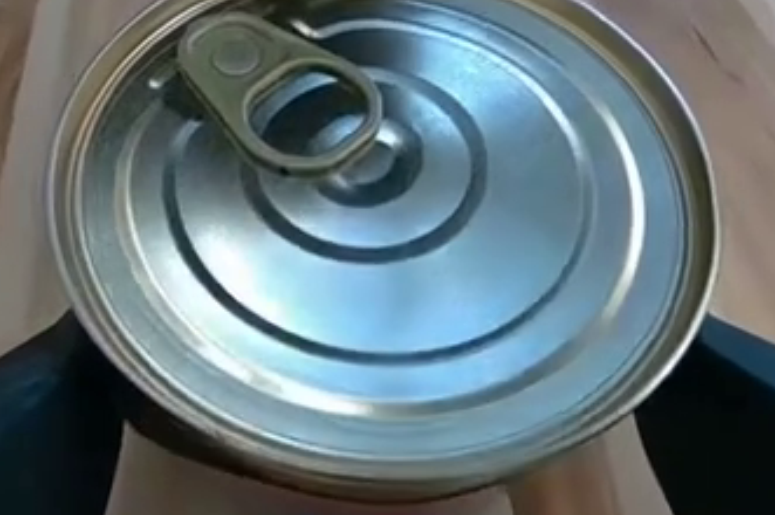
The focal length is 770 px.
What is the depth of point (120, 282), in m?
0.086
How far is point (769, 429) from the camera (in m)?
0.074
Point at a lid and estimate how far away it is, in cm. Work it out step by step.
Position in the image: (389, 277)
Opposite edges: (52, 218), (715, 218)
Span in pixels = 715 − 52 = 663 px
Real span ≈ 7.8 cm
Distance = focal length × real span / span in pixels = 770 × 7.8 / 663 = 9.1 cm
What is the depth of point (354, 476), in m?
0.074
